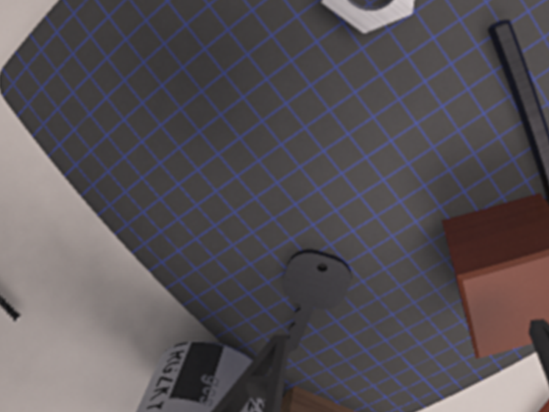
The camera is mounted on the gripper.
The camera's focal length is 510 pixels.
checking depth order, the nut at pixel (386, 13) or the key at pixel (314, 287) nearer the camera?

It's the nut.

What's the depth to the cube at pixel (512, 272)?

The camera is 13.7 centimetres from the cube at pixel (512, 272).

What's the camera's distance to the spot at (217, 225)?

The camera is 18.9 centimetres from the spot at (217, 225).

quick q: the spot at (443, 314) under 15 centimetres from the cam? Reply YES or NO.

NO

What's the depth to the spot at (2, 234)?

About 21.7 centimetres.

